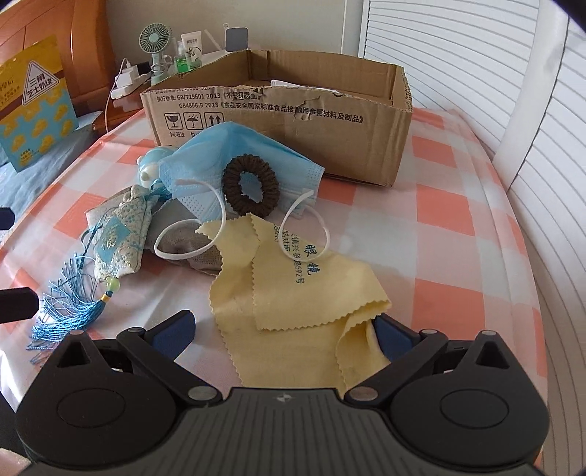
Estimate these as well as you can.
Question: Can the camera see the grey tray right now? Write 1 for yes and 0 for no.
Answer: 0

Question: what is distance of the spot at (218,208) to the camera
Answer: Maybe 164 mm.

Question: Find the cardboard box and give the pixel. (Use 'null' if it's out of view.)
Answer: (278,121)

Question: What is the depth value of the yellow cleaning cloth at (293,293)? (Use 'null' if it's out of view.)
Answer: Looks like 159 mm.

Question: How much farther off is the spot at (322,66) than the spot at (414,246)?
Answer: By about 168 mm.

